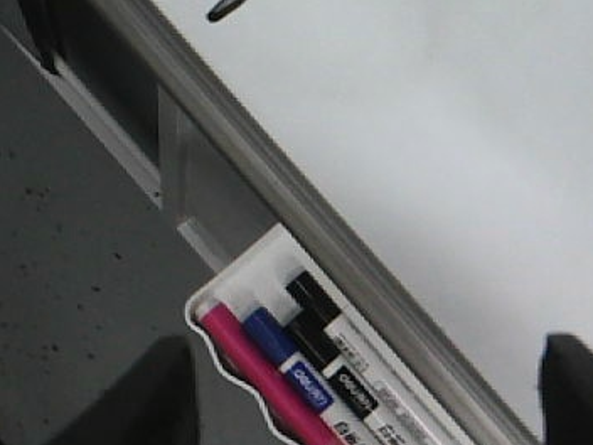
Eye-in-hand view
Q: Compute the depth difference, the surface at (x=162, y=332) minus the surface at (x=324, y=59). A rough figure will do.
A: The surface at (x=162, y=332) is 83 cm farther back.
